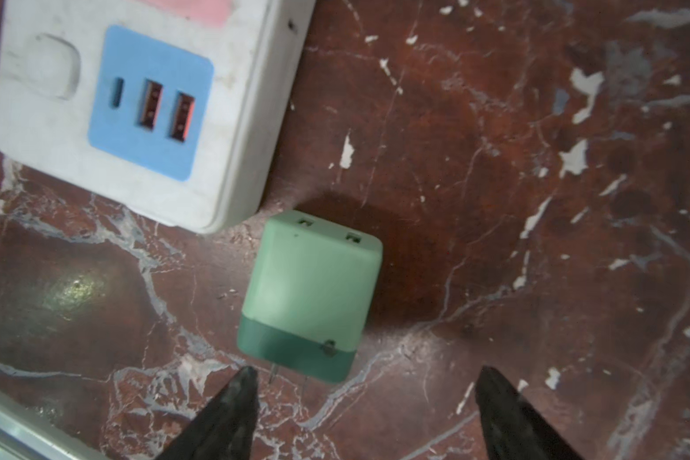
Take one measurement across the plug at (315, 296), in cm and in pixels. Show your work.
Real size ≈ 4.0 cm
Endpoints: (251, 278), (368, 312)
Size in pixels = √((368 − 251)² + (312 − 278)²) = 122 px
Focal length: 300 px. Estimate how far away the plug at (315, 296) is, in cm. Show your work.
Depth = focal length × real size / size in pixels = 300 × 4.0 / 122 = 9.8 cm
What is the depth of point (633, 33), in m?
0.10
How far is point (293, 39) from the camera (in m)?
0.10
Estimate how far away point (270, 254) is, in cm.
9.7
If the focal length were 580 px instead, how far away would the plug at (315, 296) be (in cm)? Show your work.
Depth = focal length × real size / size in pixels = 580 × 4.0 / 122 = 19.0 cm
